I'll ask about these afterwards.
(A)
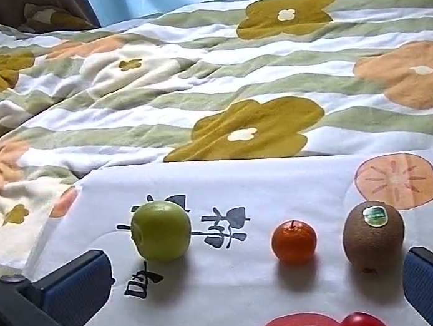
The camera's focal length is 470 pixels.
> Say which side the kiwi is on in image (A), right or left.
right
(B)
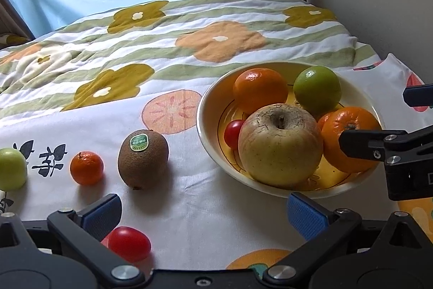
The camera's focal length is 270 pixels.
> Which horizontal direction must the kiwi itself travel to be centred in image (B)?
right
